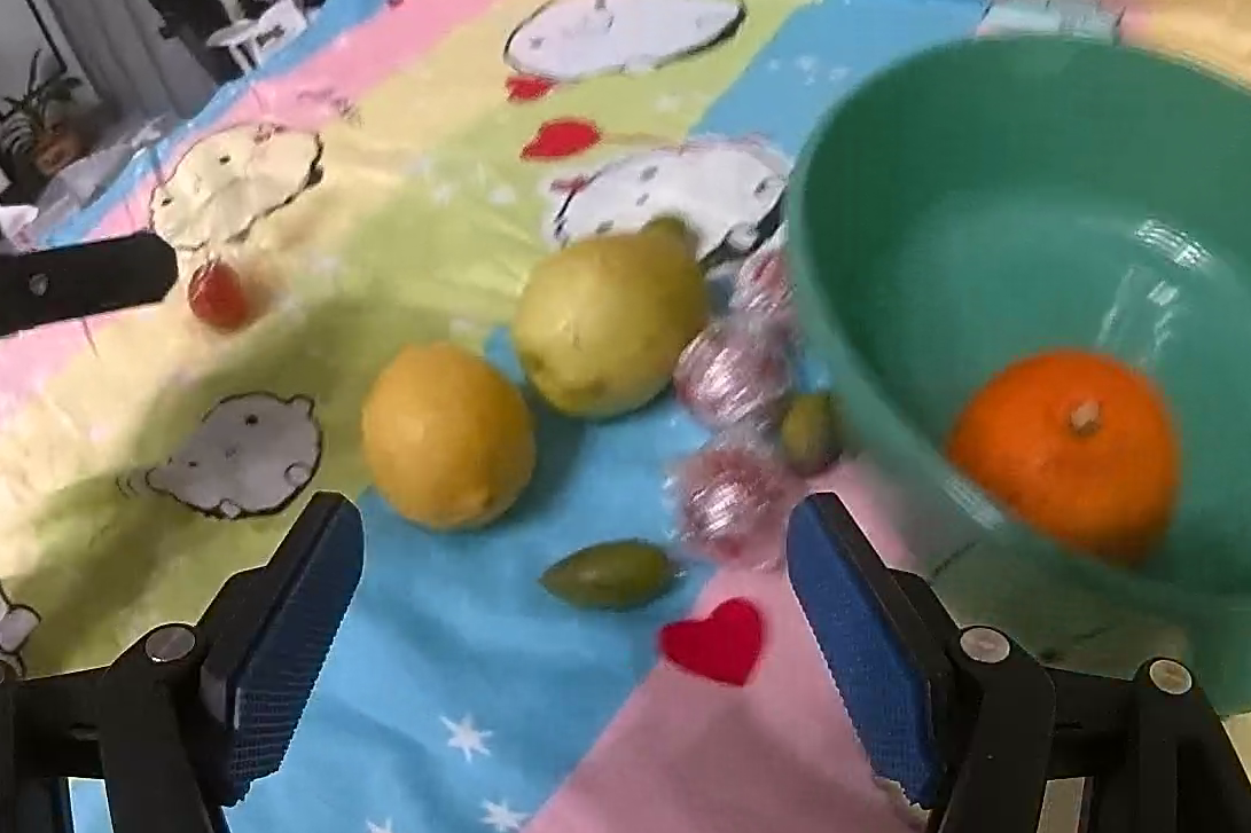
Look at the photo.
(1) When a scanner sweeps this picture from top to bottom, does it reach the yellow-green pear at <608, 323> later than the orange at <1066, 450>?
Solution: no
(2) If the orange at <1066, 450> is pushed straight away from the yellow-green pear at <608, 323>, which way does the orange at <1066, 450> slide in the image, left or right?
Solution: right
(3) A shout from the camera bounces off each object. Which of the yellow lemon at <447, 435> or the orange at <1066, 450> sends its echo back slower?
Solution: the yellow lemon
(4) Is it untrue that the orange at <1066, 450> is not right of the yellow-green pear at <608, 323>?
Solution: yes
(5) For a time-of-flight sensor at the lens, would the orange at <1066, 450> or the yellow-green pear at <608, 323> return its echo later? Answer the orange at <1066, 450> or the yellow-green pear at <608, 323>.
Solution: the yellow-green pear
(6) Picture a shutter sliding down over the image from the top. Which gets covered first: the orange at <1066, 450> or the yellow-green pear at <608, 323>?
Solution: the yellow-green pear
